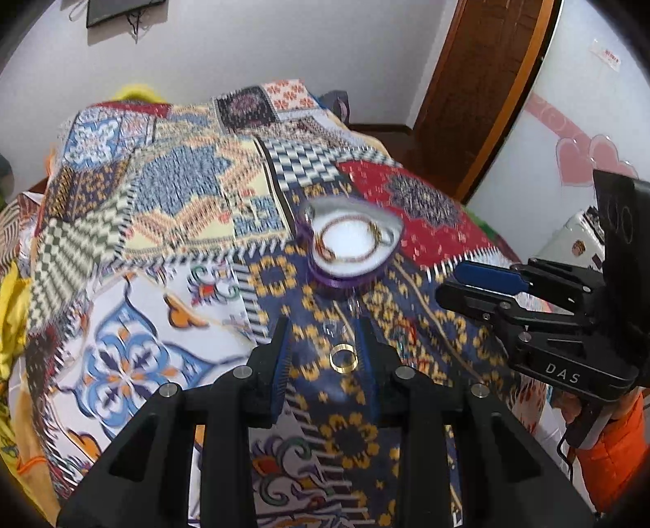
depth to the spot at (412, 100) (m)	1.728
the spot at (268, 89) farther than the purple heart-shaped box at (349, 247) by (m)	0.368
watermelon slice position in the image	can't see any watermelon slice
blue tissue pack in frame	no
